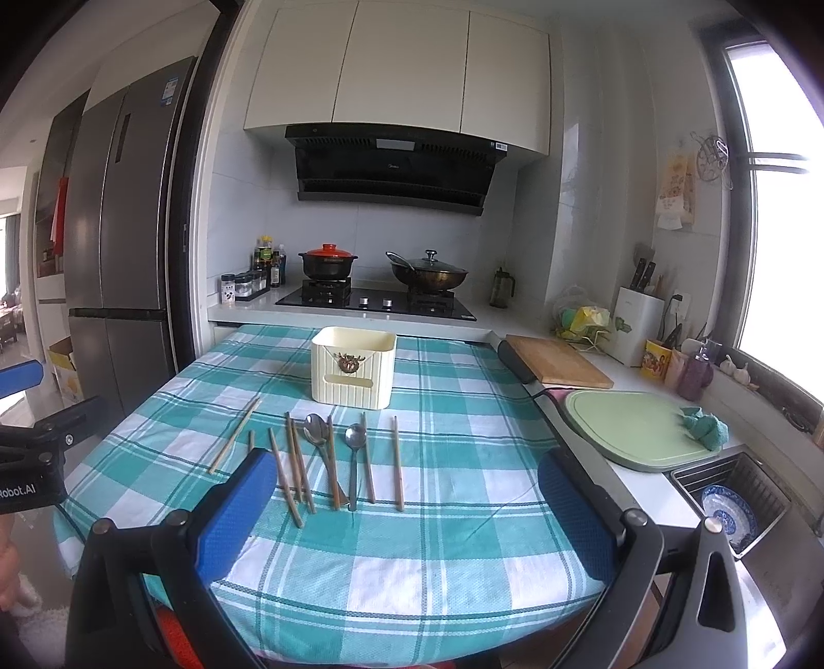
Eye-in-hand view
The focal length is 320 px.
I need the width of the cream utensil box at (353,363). roughly 16.3 cm
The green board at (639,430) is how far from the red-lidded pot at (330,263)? roughly 117.6 cm
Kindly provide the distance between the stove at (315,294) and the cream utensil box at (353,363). roughly 76.2 cm
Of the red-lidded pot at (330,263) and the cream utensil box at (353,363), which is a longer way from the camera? the red-lidded pot
